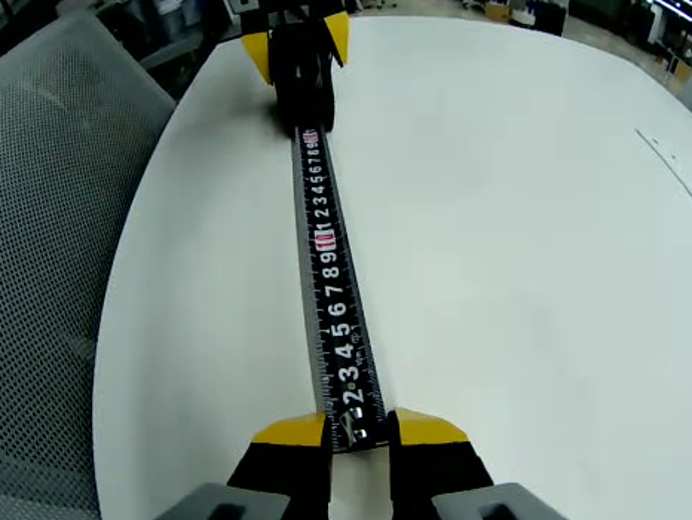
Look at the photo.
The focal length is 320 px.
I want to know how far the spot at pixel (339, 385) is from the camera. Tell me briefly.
I'd say 4.8 inches.
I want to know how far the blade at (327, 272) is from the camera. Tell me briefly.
I'd say 6.2 inches.
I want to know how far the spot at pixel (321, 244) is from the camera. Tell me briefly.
I'd say 6.7 inches.
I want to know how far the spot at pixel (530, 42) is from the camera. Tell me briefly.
I'd say 17.4 inches.
